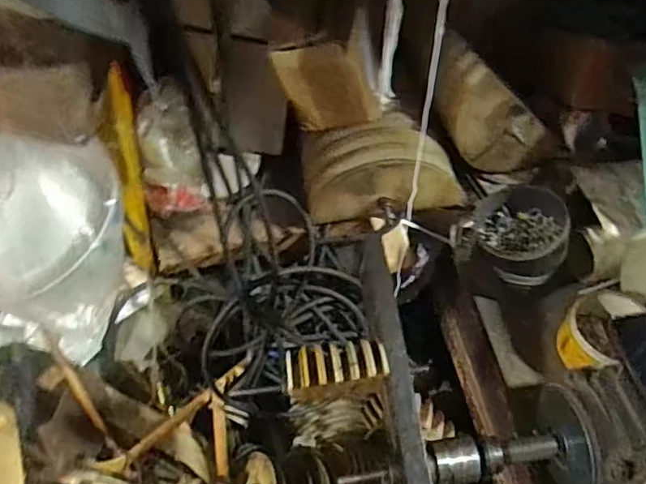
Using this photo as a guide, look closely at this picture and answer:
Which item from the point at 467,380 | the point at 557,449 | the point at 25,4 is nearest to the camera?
the point at 25,4

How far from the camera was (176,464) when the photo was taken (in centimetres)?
75.0

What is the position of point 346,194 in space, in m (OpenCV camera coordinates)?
(0.029, -0.059, 0.709)

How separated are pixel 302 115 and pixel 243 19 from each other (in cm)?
13.3

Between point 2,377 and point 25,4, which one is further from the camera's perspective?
point 2,377

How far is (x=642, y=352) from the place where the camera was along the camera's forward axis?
0.851m

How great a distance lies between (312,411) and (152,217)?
1.346ft

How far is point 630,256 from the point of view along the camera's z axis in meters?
0.672

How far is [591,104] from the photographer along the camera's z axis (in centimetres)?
75.0

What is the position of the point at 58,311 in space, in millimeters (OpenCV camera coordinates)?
(-227, 60, 513)

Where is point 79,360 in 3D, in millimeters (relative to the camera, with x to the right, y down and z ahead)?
(-288, 140, 708)

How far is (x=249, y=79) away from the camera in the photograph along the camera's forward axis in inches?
29.21

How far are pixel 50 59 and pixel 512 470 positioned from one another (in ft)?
2.246

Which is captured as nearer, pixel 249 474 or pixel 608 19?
pixel 608 19

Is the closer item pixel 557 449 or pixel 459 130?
pixel 557 449

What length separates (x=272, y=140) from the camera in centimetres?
78.7

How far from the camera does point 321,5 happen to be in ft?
2.227

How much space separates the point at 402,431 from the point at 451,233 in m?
0.339

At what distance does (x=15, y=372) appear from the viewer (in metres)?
0.731

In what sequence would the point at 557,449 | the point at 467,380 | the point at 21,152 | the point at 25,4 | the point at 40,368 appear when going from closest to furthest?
the point at 25,4 < the point at 21,152 < the point at 557,449 < the point at 40,368 < the point at 467,380

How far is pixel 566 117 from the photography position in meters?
0.788

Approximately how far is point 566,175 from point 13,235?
0.683 metres

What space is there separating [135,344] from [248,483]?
0.797ft
